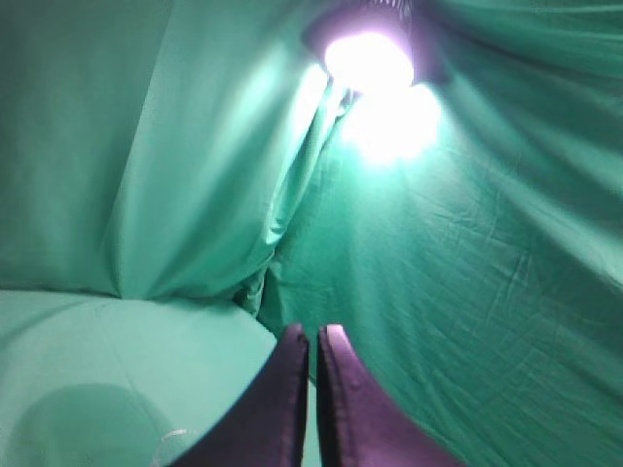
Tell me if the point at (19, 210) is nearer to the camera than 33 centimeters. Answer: No
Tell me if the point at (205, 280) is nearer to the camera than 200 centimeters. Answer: Yes
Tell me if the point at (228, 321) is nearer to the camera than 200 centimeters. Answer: Yes
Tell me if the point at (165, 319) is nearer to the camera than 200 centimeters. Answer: Yes
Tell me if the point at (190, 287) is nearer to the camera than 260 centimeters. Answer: Yes
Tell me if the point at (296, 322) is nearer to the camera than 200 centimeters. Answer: Yes
